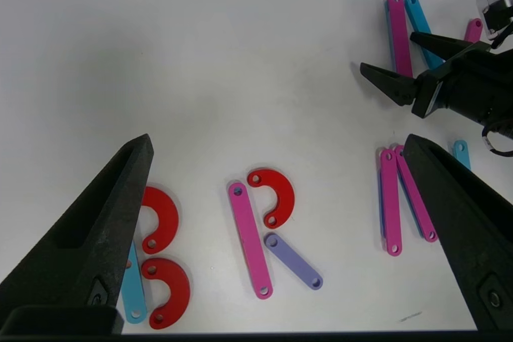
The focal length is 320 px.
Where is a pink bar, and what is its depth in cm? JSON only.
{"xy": [237, 192], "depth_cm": 36.2}
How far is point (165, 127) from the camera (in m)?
0.351
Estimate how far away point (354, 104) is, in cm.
40.3
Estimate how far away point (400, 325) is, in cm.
40.1
